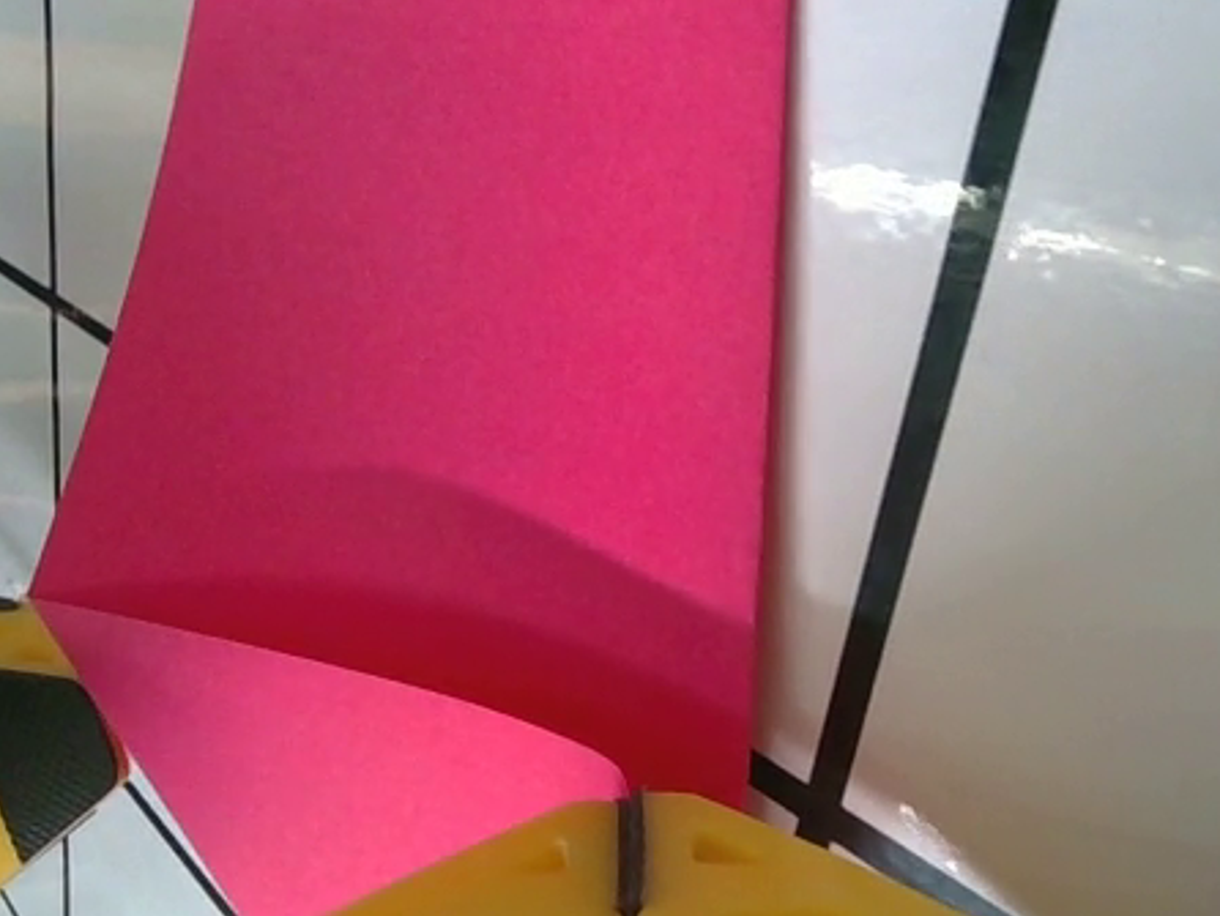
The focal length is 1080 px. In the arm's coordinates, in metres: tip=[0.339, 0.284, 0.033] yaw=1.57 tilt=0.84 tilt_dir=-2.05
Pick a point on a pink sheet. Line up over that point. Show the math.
Pink sheet: at (430, 422)
Spot straight below the gripper: (777, 789)
Gap right in the image: about -0.042 m
Gap up in the image: about 0.035 m
Image right, in the arm's axes = (cos(yaw), sin(yaw)) = (cos(1.57), sin(1.57)) = (0.001, 1.000)
Image up, in the arm's axes = (-sin(yaw), cos(yaw)) = (-1.000, 0.001)
Move = gap right * image right + gap up * image up = -0.042 * (0.001, 1.000) + 0.035 * (-1.000, 0.001) = (-0.035, -0.042) m
Target = tip + move = (0.339, 0.284) + (-0.035, -0.042) = (0.304, 0.242) m
Distance to move = sqrt((-0.035)^2 + (-0.042)^2) = 0.055 m
Lined up before moving (within 0.02 m)? 0.055 >= 0.02, so no
